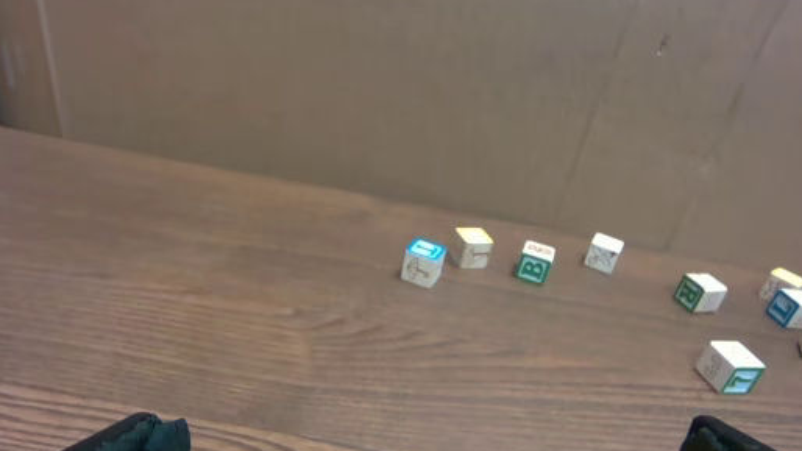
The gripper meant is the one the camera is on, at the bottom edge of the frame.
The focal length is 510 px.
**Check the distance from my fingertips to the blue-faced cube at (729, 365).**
roughly 0.39 m

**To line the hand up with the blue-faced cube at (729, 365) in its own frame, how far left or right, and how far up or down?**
0.25 m to the right, 0.17 m down

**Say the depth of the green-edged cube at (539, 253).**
roughly 0.50 m

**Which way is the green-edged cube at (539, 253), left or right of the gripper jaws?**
right

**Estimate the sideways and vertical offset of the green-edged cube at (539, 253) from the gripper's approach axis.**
0.12 m to the right, 0.14 m down

